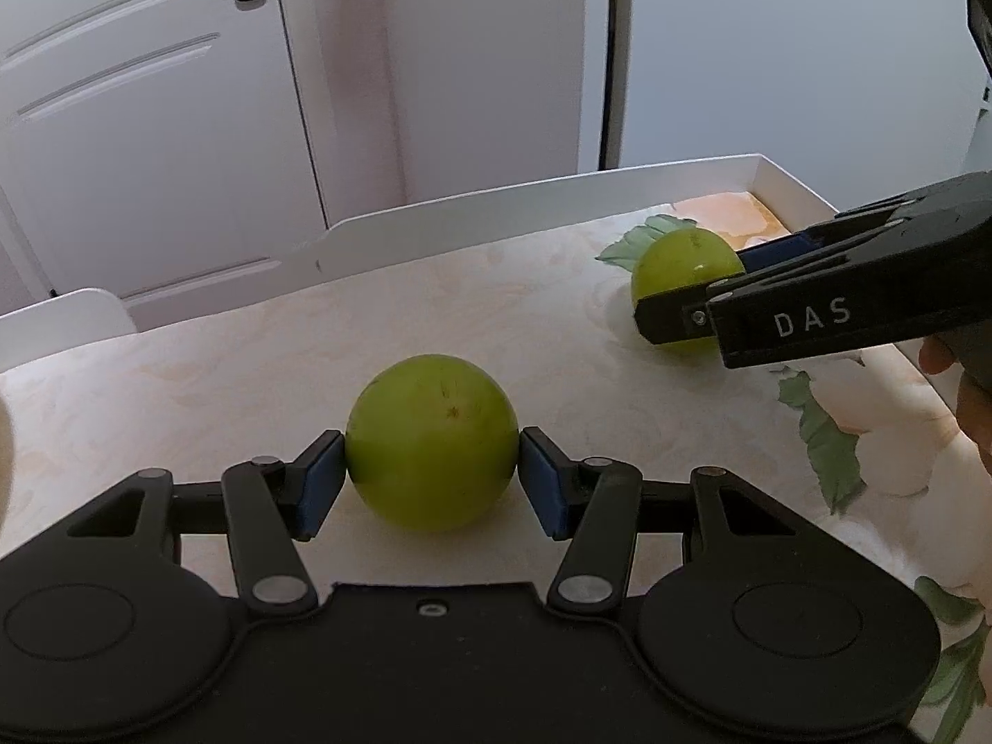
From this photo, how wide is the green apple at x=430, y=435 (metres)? 0.046 m
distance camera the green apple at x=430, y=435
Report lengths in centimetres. 12.6 cm
